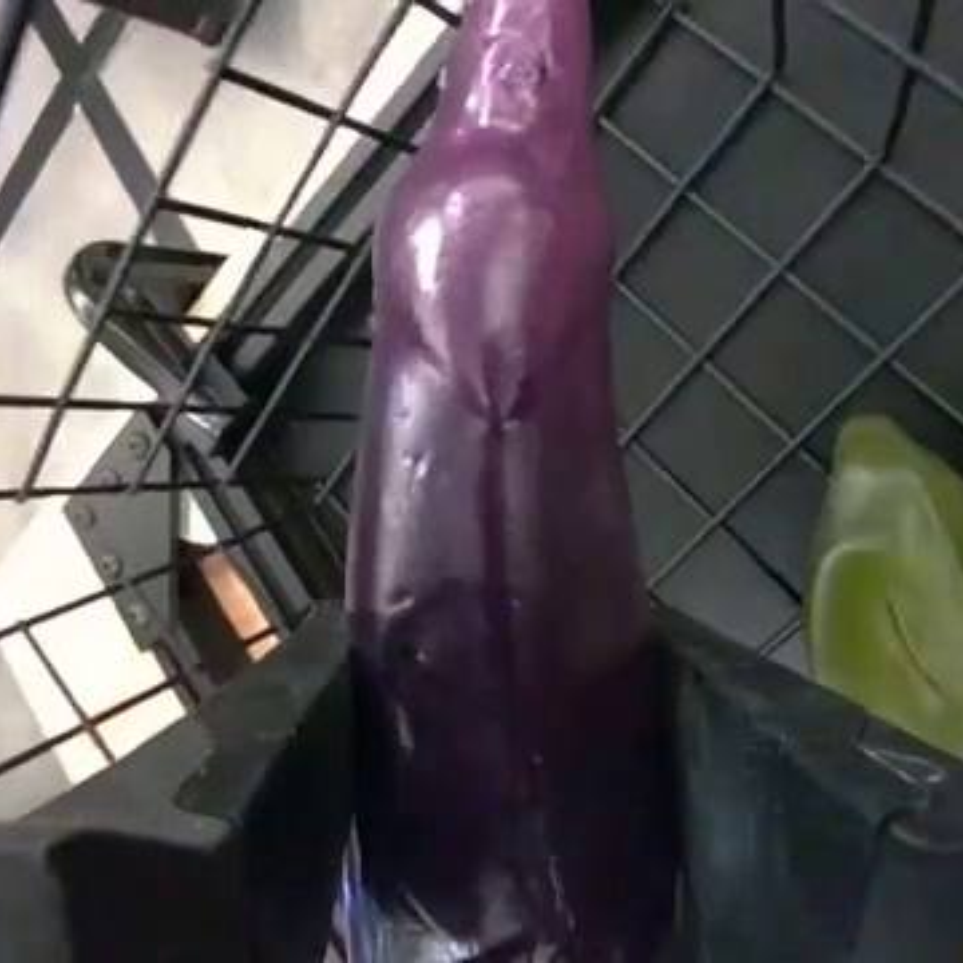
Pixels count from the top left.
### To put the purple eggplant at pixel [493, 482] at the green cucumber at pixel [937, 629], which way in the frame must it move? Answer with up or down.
down

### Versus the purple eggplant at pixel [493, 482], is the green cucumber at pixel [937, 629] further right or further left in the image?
right

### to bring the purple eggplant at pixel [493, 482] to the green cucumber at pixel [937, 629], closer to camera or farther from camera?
farther

